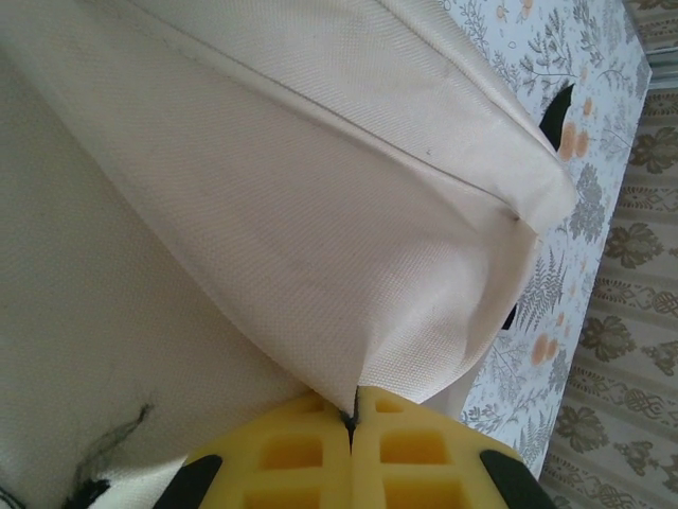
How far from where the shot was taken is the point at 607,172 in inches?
20.63

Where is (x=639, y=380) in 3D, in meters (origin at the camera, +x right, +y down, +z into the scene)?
(0.410, 0.172, 0.564)

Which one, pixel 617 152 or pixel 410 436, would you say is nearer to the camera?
pixel 410 436

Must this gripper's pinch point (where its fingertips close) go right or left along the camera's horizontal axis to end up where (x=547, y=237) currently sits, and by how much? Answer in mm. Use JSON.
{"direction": "right", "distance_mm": 217}

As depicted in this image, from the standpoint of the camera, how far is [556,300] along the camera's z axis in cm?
49.5

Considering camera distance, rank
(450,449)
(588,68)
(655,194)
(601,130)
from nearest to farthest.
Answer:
(450,449)
(588,68)
(601,130)
(655,194)

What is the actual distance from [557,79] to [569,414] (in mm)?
489

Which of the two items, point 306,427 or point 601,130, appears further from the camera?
point 601,130

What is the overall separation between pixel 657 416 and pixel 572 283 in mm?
219

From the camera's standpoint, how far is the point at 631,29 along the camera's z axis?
0.481 meters

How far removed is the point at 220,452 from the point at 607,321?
0.679m

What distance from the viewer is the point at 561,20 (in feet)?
1.204

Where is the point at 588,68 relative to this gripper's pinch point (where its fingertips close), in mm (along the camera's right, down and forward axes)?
(254, -229, 331)

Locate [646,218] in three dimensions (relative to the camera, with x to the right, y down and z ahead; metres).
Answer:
(0.438, -0.052, 0.588)

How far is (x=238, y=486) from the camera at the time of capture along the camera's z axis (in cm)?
5.7

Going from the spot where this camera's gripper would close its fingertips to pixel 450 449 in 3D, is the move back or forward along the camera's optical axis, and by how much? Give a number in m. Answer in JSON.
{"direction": "back", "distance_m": 0.029}

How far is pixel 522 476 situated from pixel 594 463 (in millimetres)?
681

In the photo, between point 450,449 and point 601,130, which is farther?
point 601,130

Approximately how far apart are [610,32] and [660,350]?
41.0 centimetres

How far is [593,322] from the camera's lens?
61.4 centimetres

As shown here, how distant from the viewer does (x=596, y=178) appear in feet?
1.649

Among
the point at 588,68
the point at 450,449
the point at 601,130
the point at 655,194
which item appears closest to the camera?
the point at 450,449

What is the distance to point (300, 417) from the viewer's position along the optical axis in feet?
0.247

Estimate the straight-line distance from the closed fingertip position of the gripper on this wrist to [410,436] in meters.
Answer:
0.026

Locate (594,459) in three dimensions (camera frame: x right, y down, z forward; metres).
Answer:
(0.362, 0.293, 0.585)

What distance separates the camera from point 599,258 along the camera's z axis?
1.869 feet

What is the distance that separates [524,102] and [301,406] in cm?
35.7
